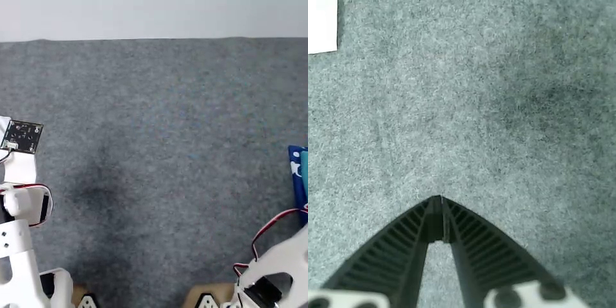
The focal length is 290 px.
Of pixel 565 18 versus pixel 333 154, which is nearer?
pixel 565 18

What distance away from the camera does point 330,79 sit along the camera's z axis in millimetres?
228

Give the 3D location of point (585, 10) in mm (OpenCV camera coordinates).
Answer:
(86, -100, 204)

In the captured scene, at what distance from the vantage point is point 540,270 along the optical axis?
0.085 meters

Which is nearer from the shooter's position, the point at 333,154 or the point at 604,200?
the point at 604,200

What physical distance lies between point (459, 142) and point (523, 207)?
0.227 ft

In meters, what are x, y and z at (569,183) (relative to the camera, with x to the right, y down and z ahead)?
(0.079, 0.021, 0.214)

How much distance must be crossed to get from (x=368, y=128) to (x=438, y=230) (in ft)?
0.443

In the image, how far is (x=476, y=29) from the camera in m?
0.214

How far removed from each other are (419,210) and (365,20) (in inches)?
6.65

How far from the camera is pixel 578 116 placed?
0.690 ft

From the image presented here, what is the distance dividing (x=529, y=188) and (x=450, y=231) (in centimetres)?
11.7

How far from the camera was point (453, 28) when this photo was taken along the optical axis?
0.707ft

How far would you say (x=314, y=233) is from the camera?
23.9 centimetres

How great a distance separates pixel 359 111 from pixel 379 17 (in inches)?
2.86

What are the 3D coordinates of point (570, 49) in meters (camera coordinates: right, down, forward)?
(0.077, -0.074, 0.207)

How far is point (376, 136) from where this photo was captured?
0.746 ft

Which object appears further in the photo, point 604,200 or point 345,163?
point 345,163

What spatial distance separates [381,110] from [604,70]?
16.6 cm

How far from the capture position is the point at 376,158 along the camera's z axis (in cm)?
22.9

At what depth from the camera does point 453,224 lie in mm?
109
